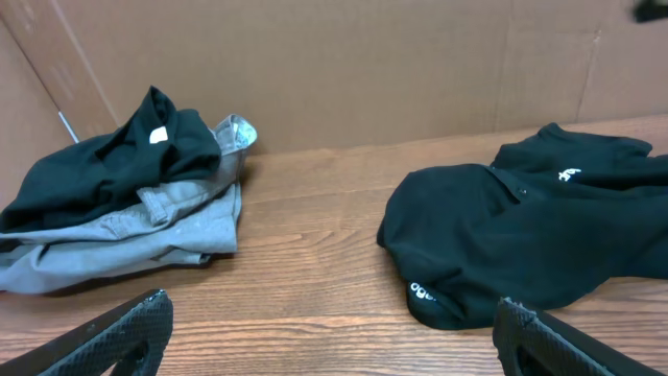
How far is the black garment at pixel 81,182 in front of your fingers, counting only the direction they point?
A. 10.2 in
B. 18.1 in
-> A
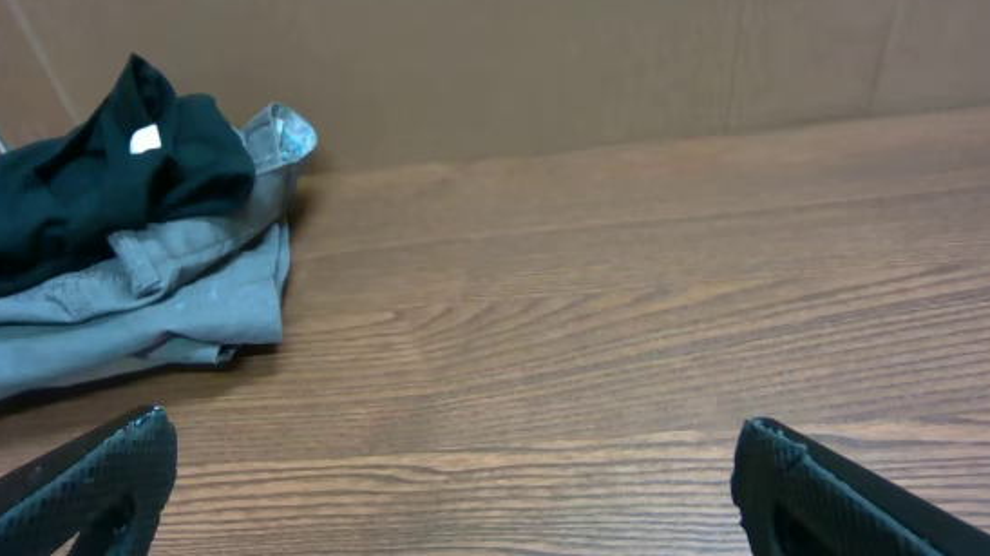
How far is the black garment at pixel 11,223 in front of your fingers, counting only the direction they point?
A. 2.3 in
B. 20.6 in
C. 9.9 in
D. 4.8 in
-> C
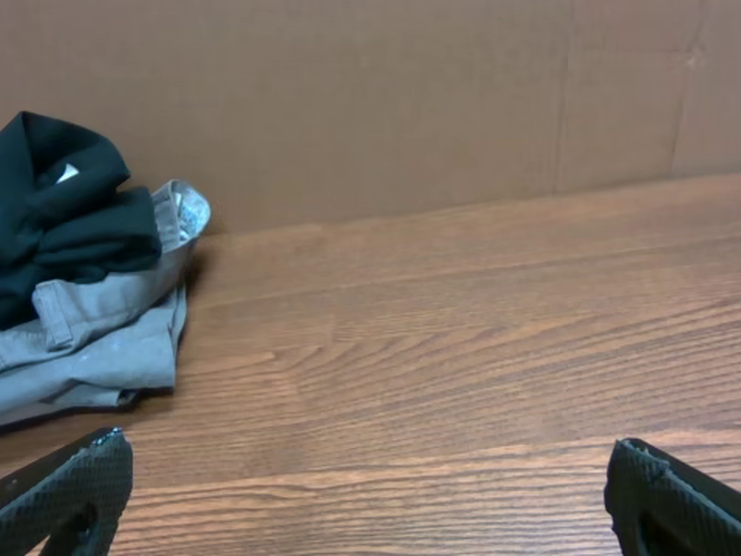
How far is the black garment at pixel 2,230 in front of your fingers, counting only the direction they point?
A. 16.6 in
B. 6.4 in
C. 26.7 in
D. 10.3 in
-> D
